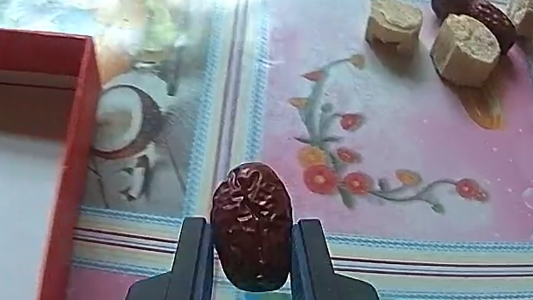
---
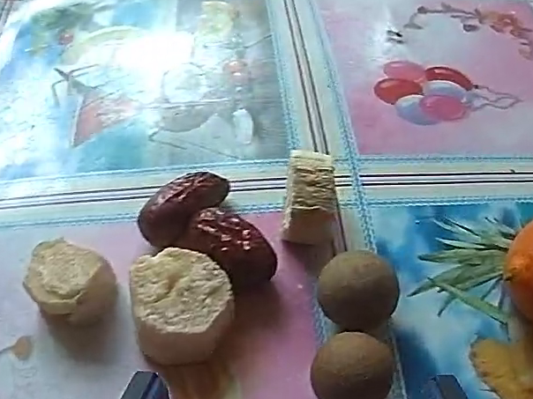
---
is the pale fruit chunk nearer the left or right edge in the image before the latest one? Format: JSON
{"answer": "right"}
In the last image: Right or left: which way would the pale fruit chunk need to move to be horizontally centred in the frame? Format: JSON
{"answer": "right"}
